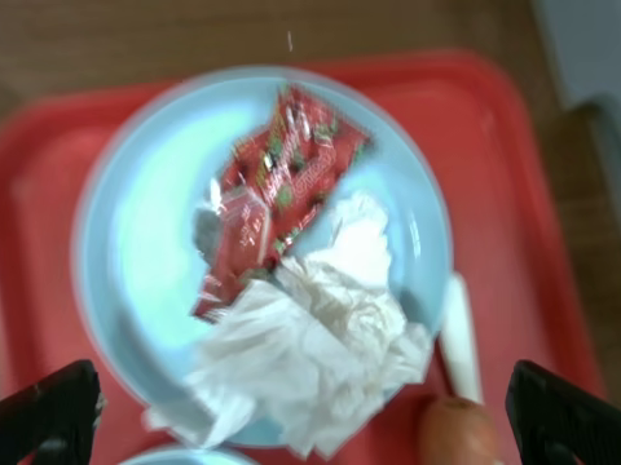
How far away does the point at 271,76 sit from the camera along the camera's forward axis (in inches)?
8.70

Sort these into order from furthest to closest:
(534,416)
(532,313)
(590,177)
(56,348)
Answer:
(590,177) > (532,313) > (56,348) > (534,416)

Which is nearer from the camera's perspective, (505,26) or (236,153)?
(236,153)

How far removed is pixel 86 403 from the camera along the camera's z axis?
3.49 inches

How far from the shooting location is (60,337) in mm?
202

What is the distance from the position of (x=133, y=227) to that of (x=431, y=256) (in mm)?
161

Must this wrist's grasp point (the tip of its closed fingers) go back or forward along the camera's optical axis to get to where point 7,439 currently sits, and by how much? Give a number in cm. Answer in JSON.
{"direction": "back", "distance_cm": 2.9}

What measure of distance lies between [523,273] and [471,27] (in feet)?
0.542

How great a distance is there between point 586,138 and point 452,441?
222 mm

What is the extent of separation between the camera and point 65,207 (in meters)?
0.210

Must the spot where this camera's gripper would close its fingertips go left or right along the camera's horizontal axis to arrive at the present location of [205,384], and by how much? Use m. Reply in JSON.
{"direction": "left", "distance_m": 0.047}

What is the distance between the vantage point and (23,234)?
0.669ft

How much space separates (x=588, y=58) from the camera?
0.866 feet

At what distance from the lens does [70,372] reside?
0.278 ft

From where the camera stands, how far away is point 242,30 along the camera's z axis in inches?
9.66

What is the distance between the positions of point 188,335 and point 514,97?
252 mm

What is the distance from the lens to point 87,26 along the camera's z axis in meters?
0.227

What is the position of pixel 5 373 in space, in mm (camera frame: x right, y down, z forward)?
(-137, 64, 185)

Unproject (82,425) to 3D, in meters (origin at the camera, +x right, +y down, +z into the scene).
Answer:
(-0.048, 0.041, 0.088)

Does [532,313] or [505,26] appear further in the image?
[505,26]

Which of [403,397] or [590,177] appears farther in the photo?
[590,177]

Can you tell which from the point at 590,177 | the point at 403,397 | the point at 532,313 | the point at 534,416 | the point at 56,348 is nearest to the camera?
the point at 534,416

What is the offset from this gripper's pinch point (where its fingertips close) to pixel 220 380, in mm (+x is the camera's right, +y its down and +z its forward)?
(-40, 34, 98)

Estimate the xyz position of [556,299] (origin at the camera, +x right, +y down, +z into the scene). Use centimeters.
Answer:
(14.8, 4.0, 25.1)

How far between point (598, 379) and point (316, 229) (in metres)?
0.205

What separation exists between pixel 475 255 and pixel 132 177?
0.197 m

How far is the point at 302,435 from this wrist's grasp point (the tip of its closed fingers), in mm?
112
